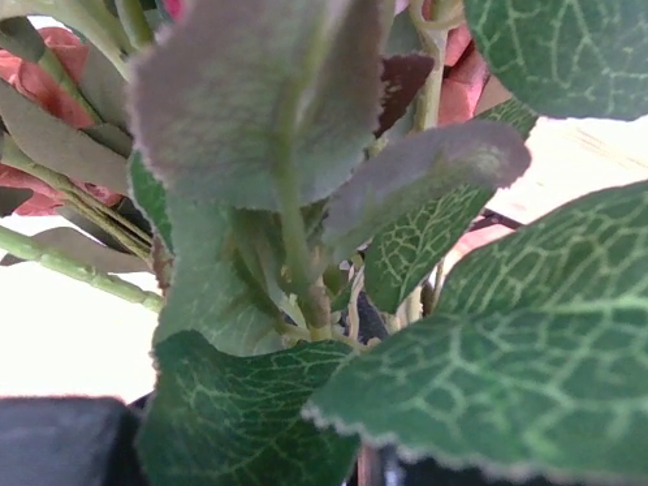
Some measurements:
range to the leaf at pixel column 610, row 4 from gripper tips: 0.10 metres.
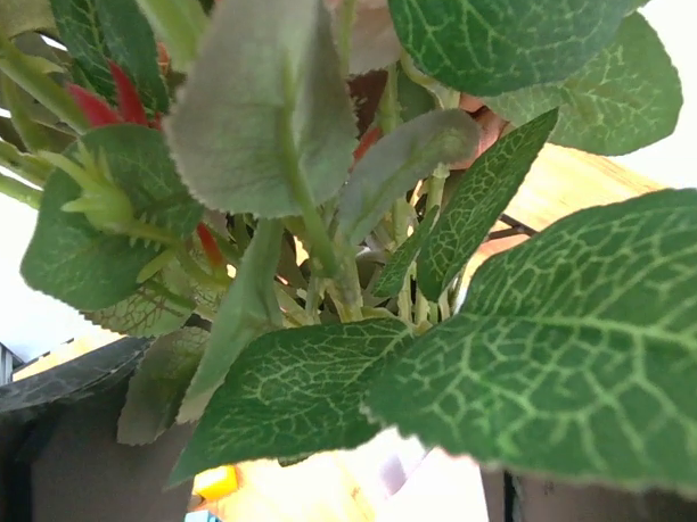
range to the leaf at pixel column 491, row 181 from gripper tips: 0.06 metres.
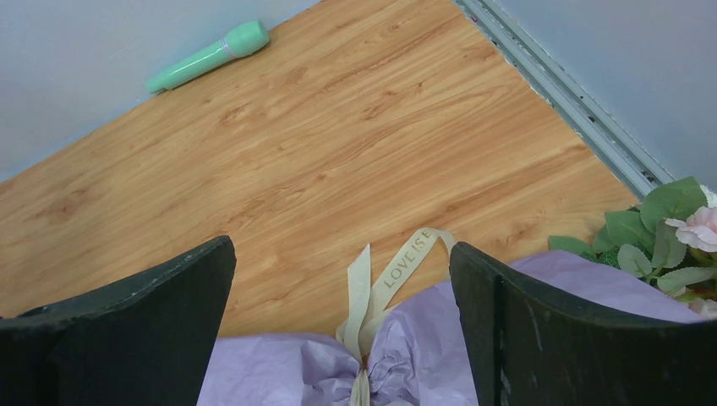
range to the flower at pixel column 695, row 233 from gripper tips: 0.23 metres.
